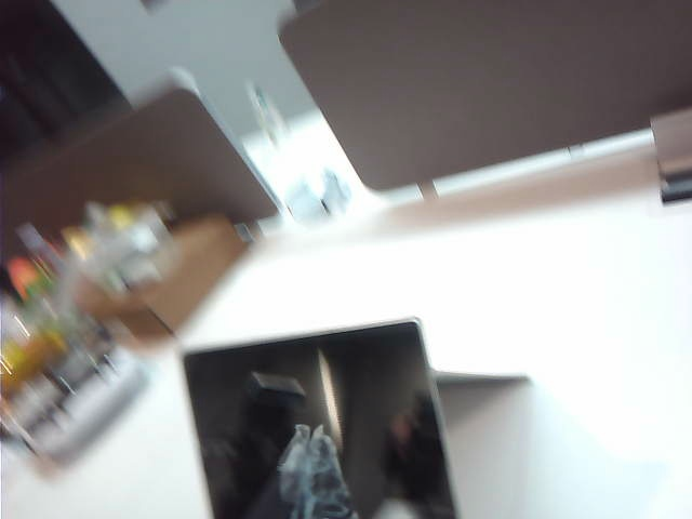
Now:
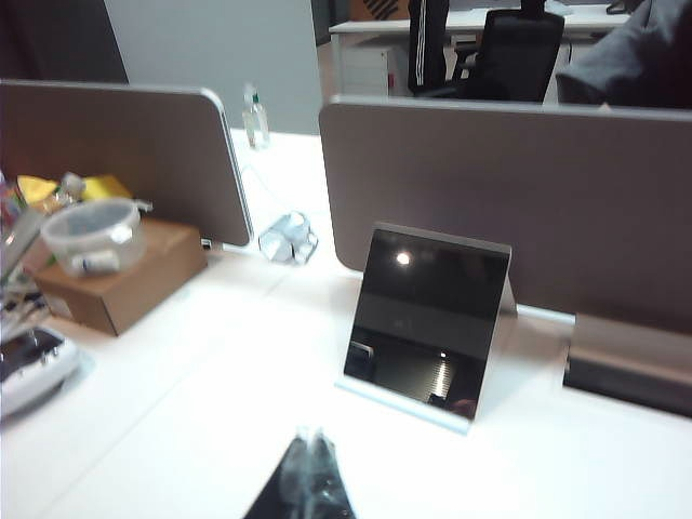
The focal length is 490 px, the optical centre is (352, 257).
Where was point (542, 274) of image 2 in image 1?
[589, 88]
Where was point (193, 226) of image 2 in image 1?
[219, 215]
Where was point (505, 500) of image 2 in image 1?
[625, 345]
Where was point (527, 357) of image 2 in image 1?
[609, 194]
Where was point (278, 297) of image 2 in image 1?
[322, 252]
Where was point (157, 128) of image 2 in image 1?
[148, 129]
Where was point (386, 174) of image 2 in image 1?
[368, 58]
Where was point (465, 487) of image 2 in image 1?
[569, 349]
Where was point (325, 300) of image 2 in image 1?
[369, 235]
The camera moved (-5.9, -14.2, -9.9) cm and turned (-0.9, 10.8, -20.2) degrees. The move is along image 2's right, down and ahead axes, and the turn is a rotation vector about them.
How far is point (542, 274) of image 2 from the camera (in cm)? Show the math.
Same point in image 1: (589, 88)
Lens distortion: small
With the camera's turn undone = (589, 88) rotated by (0.9, -10.8, 20.2) degrees = (526, 163)
Shift in y = 163 - 274 = -111 px
Pixels from centre = 163 - 257 = -94 px
Depth = (focal length * move down - pixels from centre * move ahead) / shift = (490 * (-14.2) - (-94) * (-9.9)) / (-111) = (-6958 - 930.6) / (-111) = -7888.6 / (-111) = 71.1 cm
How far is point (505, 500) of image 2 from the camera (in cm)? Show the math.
Same point in image 1: (625, 345)
Lens distortion: small
With the camera's turn undone = (625, 345) rotated by (0.9, -10.8, 20.2) degrees = (474, 398)
Shift in y = 398 - 500 = -102 px
Pixels from centre = 398 - 257 = 141 px
Depth = (focal length * move down - pixels from centre * move ahead) / shift = (490 * (-14.2) - 141 * (-9.9)) / (-102) = (-6958 - (-1395.9)) / (-102) = -5562.1 / (-102) = 54.5 cm
